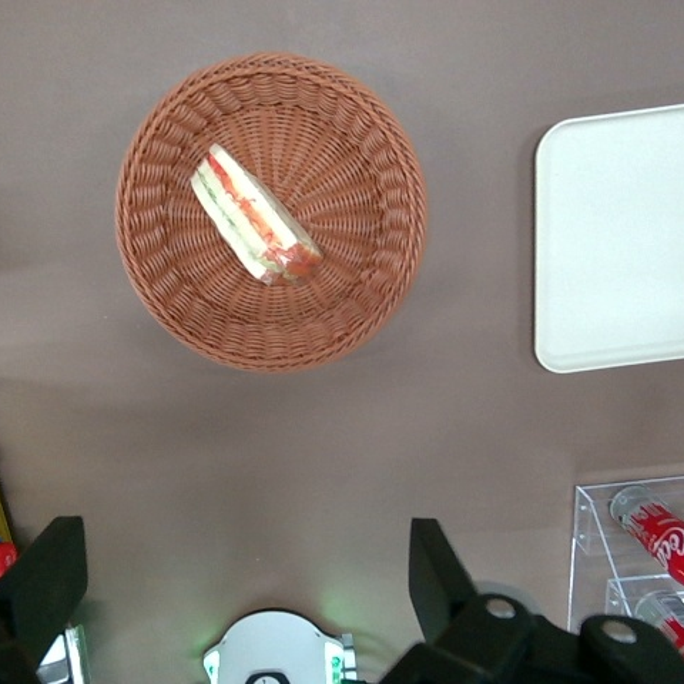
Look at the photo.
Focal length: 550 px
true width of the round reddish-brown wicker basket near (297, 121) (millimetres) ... 286
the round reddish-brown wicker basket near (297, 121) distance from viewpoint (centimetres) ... 53
